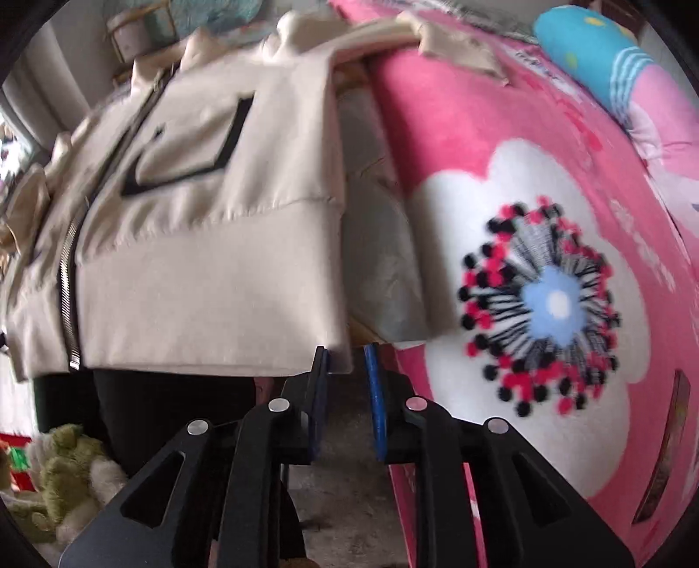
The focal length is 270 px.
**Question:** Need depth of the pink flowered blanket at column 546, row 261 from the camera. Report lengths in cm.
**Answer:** Roughly 12.8 cm from the viewpoint.

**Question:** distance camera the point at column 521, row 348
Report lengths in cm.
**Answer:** 12.7 cm, roughly.

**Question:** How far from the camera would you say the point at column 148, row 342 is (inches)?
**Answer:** Around 5.1 in.

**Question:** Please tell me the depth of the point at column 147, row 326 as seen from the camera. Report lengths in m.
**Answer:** About 0.133 m from the camera.

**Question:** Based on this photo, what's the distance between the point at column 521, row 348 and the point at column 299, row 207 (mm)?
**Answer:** Somewhere around 147 mm.

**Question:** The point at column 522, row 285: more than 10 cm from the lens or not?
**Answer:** yep

